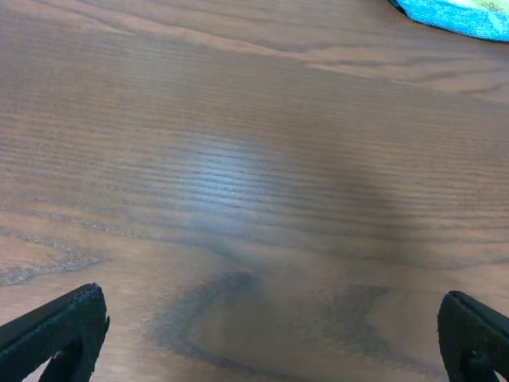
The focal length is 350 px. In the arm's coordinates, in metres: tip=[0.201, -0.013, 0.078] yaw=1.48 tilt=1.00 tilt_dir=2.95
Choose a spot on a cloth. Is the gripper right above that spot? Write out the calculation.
Cloth: pixel (502, 20)
Spot straight below the gripper: (241, 355)
Error right in the picture ~ 0.249 m
Error up in the picture ~ 0.310 m
Picture right, in the arm's axes = (cos(yaw), sin(yaw)) = (cos(1.48), sin(1.48)) = (0.091, 0.996)
Picture up, in the arm's axes = (-sin(yaw), cos(yaw)) = (-0.996, 0.091)
Move = error right * picture right + error up * picture up = 0.249 * (0.091, 0.996) + 0.310 * (-0.996, 0.091) = (-0.286, 0.276) m
Target = tip + move = (0.201, -0.013) + (-0.286, 0.276) = (-0.085, 0.263) m
Distance to move = sqrt((-0.286)**2 + 0.276**2) = 0.397 m
Lined up (within 0.02 m)? 0.397 >= 0.02, so no
